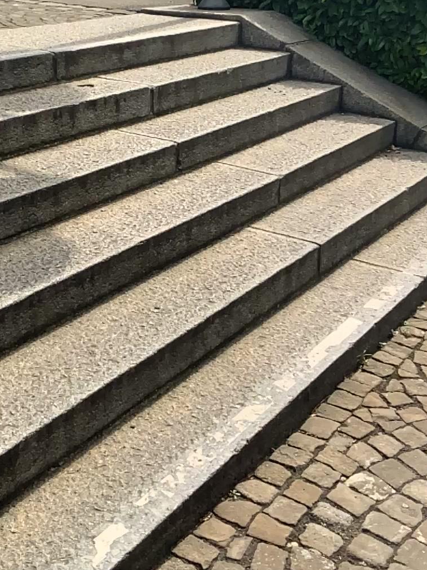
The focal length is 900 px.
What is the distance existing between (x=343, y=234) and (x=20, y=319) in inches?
58.8

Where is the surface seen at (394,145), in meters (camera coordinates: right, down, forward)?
(0.90, -0.70, 4.55)

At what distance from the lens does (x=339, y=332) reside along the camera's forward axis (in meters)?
3.09

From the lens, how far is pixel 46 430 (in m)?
2.15

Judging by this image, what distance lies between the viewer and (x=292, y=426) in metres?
2.66

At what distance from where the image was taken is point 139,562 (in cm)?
202

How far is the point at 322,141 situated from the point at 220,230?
1.07 meters

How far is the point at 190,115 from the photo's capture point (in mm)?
3948

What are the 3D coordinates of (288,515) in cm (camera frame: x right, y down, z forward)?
(18, 57, 232)

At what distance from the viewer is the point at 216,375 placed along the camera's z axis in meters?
2.73

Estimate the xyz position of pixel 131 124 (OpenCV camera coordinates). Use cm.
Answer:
(-34, -66, 368)

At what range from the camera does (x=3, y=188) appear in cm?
289

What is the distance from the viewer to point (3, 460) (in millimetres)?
2029

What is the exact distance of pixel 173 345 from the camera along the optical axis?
103 inches

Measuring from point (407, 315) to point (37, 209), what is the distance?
4.62ft
